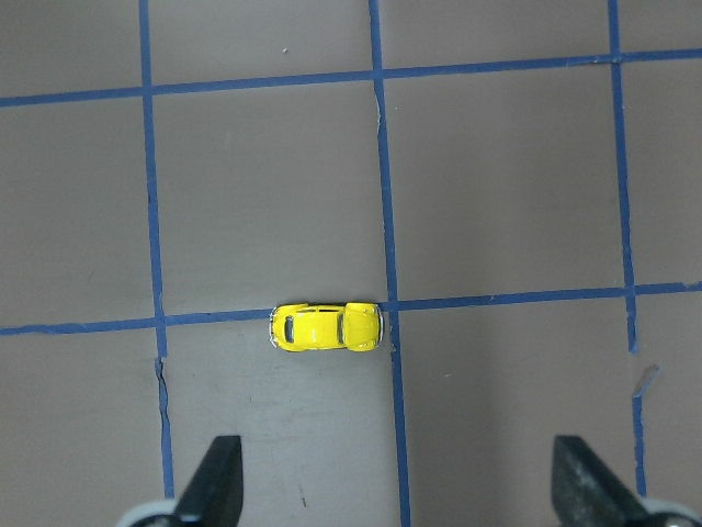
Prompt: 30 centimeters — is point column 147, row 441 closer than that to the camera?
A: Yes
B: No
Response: B: No

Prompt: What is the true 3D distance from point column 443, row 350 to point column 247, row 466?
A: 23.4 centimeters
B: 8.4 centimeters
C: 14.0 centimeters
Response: A: 23.4 centimeters

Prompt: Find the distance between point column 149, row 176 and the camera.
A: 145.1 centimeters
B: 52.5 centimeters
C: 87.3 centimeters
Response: B: 52.5 centimeters

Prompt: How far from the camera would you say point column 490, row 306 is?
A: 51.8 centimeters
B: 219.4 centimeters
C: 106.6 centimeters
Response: A: 51.8 centimeters

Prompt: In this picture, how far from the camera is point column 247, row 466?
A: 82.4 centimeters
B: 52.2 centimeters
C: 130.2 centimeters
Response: B: 52.2 centimeters

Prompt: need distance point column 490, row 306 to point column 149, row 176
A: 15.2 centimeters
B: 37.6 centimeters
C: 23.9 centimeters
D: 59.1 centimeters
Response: B: 37.6 centimeters

